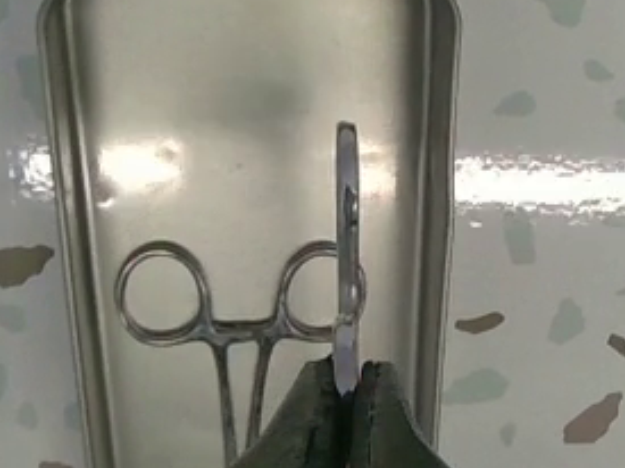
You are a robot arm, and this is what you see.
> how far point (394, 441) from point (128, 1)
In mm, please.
140
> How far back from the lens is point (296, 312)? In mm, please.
243
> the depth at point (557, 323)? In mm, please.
253
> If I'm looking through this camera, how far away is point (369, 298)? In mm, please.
244
